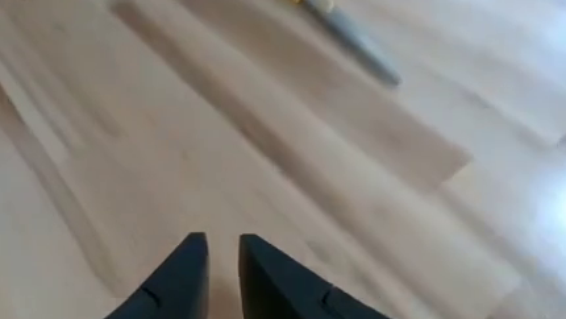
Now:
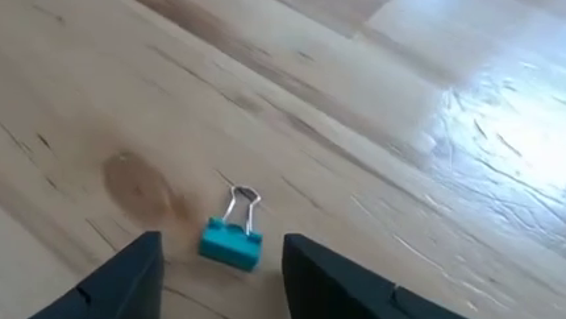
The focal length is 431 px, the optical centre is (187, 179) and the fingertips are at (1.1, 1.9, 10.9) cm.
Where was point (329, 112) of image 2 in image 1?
[392, 268]
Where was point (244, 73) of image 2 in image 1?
[324, 223]
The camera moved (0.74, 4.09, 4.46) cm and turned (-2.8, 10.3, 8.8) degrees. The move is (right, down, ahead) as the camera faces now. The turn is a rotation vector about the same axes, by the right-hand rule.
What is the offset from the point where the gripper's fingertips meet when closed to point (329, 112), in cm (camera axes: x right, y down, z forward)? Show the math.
In image 1: (392, 268)
Lens distortion: small
Without the rotation = (392, 268) rotated by (2.8, -10.3, -8.8) degrees = (311, 217)
Shift in y = 217 - 112 = 105 px
Pixels from centre = 217 - 179 = 38 px
Depth = (focal length * move down - pixels from centre * move ahead) / shift = (431 * 4.09 - 38 * 4.46) / 105 = (1762.79 - 169.48) / 105 = 1593.31 / 105 = 15.2 cm
Right of the camera = (x - centre x) * depth / focal length = (329 - 187) * 15.2 / 431 = 5.0 cm
Down from the camera = (y - centre y) * depth / focal length = (112 - 179) * 15.2 / 431 = -2.4 cm
From the fingertips = (right, down, depth) - fingertips = (5.0, -2.4, 15.2) - (1.1, 1.9, 10.9) = (3.9, -4.3, 4.3) cm
Between the fingers? no
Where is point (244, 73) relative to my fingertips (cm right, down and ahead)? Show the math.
In image 1: (324, 223)
Lens distortion: small
Without the rotation = (324, 223) rotated by (2.8, -10.3, -8.8) degrees = (246, 186)
Shift in y = 186 - 73 = 113 px
Pixels from centre = 186 - 179 = 7 px
Depth = (focal length * move down - pixels from centre * move ahead) / shift = (431 * 4.09 - 7 * 4.46) / 113 = (1762.79 - 31.22) / 113 = 1731.57 / 113 = 15.3 cm
Right of the camera = (x - centre x) * depth / focal length = (244 - 187) * 15.3 / 431 = 2.0 cm
Down from the camera = (y - centre y) * depth / focal length = (73 - 179) * 15.3 / 431 = -3.8 cm
From the fingertips = (right, down, depth) - fingertips = (2.0, -3.8, 15.3) - (1.1, 1.9, 10.9) = (0.9, -5.7, 4.4) cm
Between the fingers? no
